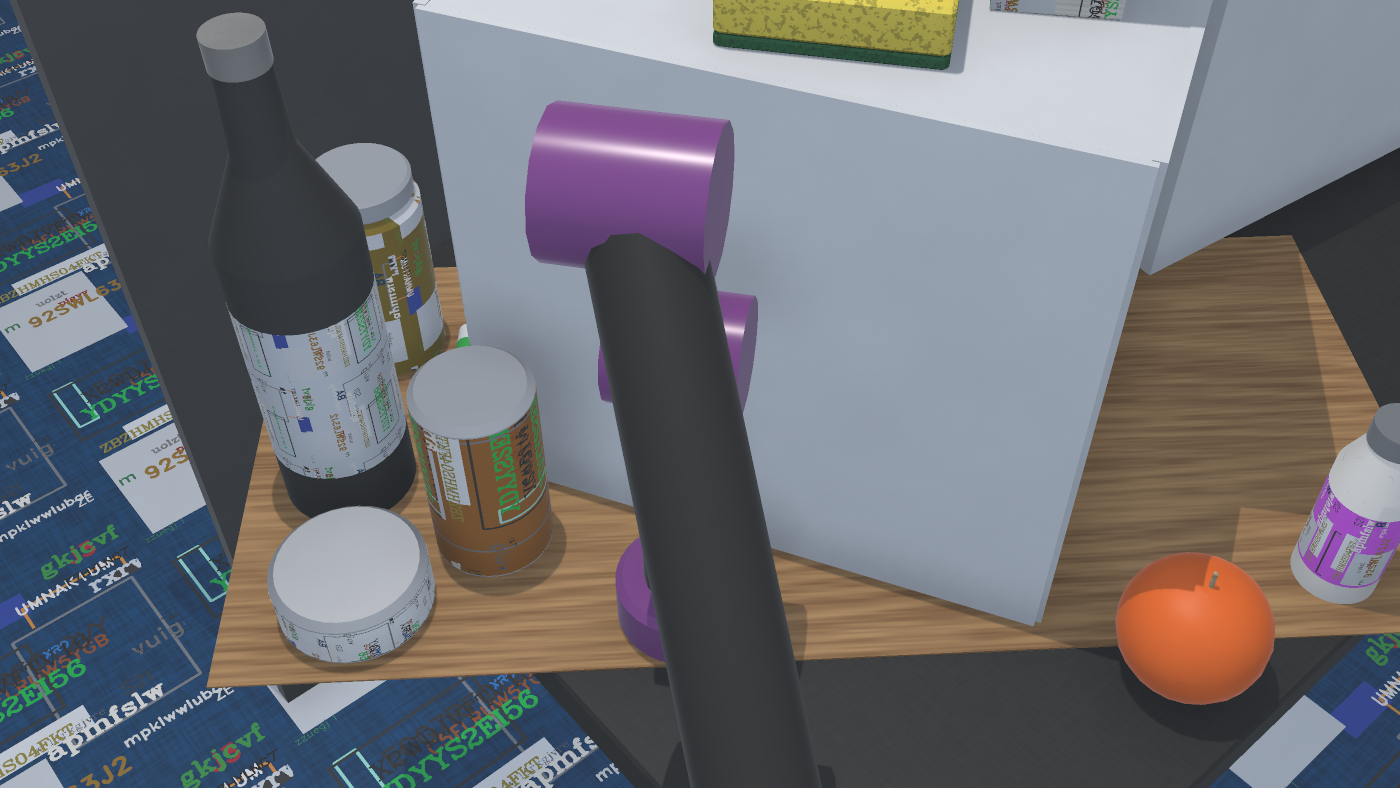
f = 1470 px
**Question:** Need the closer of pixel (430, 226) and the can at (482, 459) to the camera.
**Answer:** can at (482, 459)

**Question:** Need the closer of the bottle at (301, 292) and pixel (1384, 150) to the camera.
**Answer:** bottle at (301, 292)

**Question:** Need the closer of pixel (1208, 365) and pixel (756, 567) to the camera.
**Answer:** pixel (756, 567)

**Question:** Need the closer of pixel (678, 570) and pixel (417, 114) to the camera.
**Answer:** pixel (678, 570)

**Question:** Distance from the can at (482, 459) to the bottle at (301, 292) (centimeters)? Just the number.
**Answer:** 12.1

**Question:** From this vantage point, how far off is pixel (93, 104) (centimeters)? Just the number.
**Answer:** 102.9

